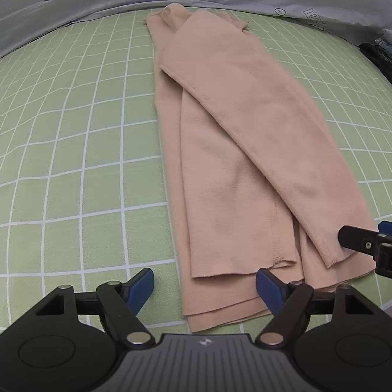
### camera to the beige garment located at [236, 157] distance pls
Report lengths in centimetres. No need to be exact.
It's 18 centimetres away.

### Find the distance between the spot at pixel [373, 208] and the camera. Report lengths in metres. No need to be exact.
That's 0.19 metres.

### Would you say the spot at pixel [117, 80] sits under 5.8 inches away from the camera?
No

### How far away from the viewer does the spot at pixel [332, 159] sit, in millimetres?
Depth: 193 millimetres.

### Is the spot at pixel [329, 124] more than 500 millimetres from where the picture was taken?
No

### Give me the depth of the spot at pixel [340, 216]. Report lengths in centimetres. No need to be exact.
17 centimetres, roughly.

